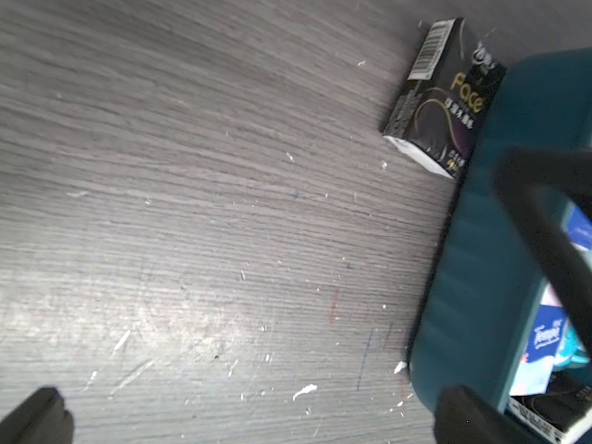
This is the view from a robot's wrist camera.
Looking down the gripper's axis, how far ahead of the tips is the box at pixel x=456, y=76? Close to 13.6 cm.
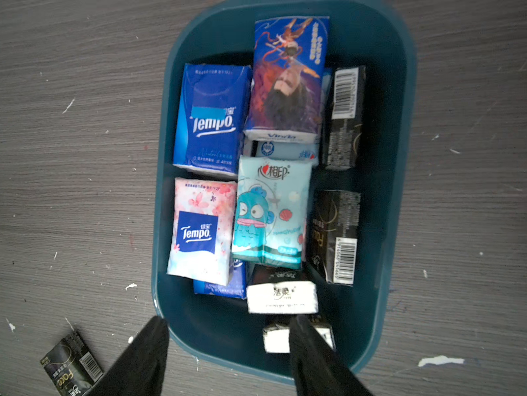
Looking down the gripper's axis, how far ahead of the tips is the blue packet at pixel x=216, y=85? Close to 11.7 cm.
